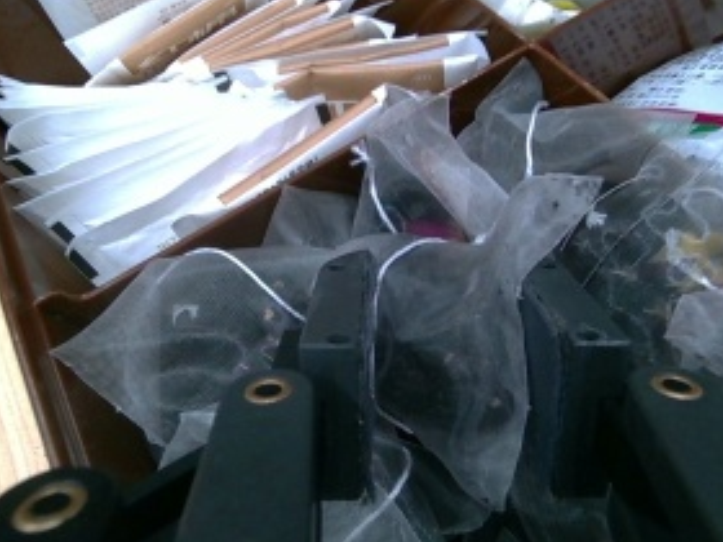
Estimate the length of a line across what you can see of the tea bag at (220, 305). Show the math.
Real size ≈ 4.2 cm
Edge pixels: (113, 401), (285, 248)
Size in pixels = √((285 − 113)² + (401 − 248)²) = 230 px
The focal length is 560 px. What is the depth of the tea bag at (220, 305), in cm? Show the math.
Depth = focal length × real size ÷ size in pixels = 560 × 4.2 ÷ 230 = 10.2 cm
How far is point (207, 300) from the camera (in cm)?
10.8
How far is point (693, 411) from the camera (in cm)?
6.4
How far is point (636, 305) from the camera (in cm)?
10.0
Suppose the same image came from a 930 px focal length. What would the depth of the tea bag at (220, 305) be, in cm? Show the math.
Depth = focal length × real size ÷ size in pixels = 930 × 4.2 ÷ 230 = 17.0 cm
